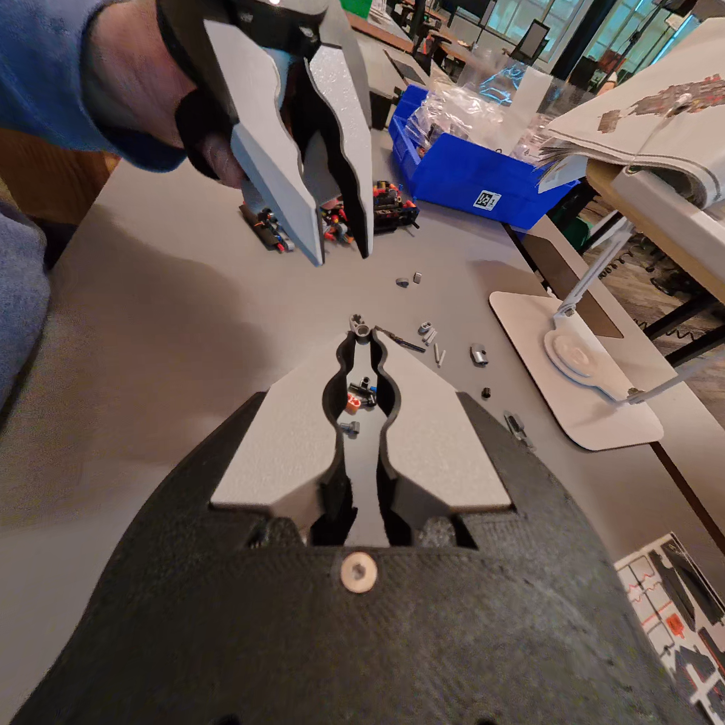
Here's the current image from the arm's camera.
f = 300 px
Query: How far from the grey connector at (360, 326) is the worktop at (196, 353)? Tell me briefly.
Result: It's about 15.6 cm.
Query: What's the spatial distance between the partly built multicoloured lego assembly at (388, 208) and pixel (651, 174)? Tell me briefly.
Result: About 27.0 cm apart.
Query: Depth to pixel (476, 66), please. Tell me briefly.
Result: Roughly 40.4 cm.
